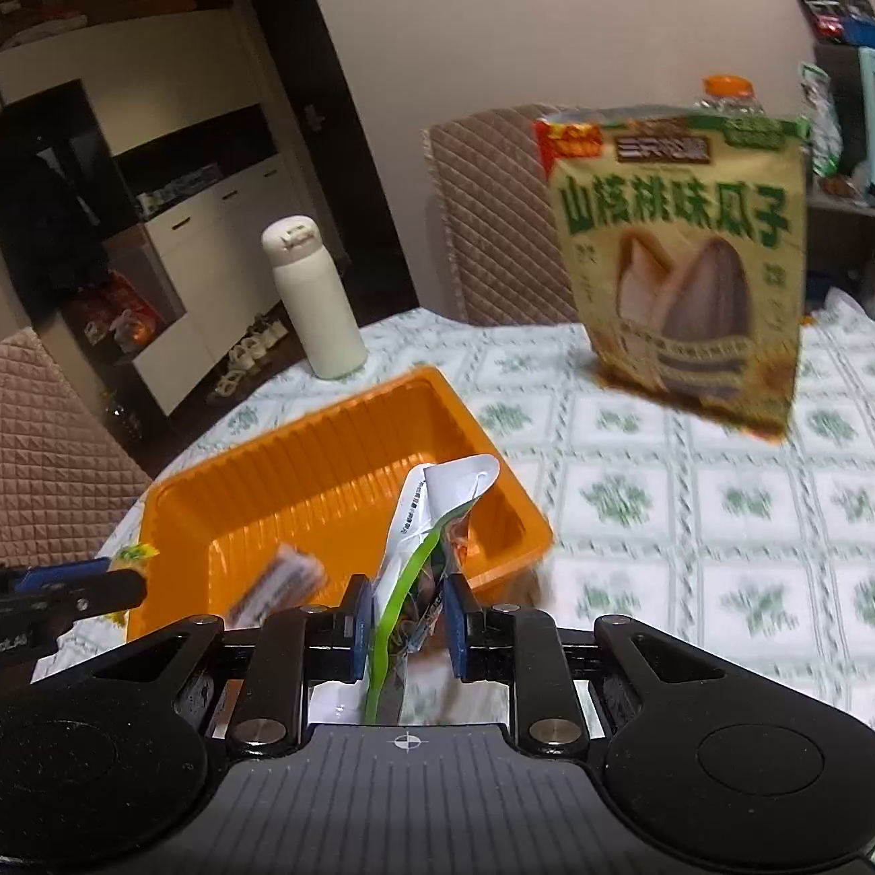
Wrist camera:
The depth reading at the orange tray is 16.4 inches.
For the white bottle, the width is 2.6 inches.
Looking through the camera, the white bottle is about 20.1 inches away.
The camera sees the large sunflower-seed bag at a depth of 11.3 inches.
